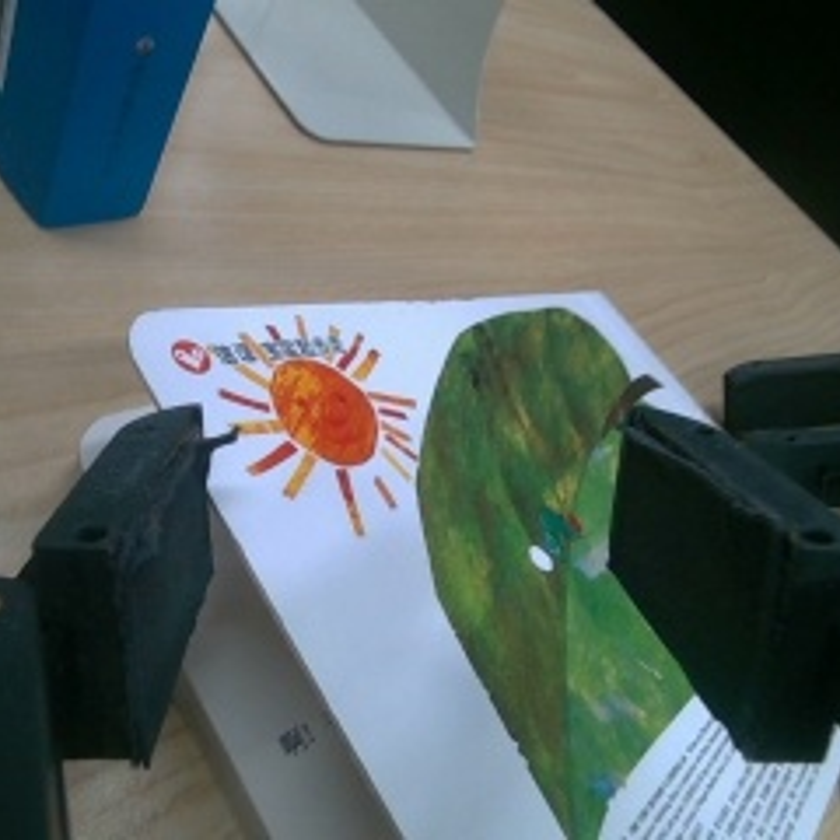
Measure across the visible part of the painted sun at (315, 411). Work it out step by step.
True size ≈ 3.6 cm
Endpoints: (235, 369), (414, 463)
Size in the image = √((414 − 235)² + (463 − 369)²) = 202 px
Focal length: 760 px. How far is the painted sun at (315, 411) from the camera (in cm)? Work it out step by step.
Depth = focal length × true size ÷ size in the image = 760 × 3.6 ÷ 202 = 13.5 cm
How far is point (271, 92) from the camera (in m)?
0.260
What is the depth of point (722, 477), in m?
0.077
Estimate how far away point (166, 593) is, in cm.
8.0
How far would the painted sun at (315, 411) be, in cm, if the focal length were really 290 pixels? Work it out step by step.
Depth = focal length × true size ÷ size in the image = 290 × 3.6 ÷ 202 = 5.2 cm
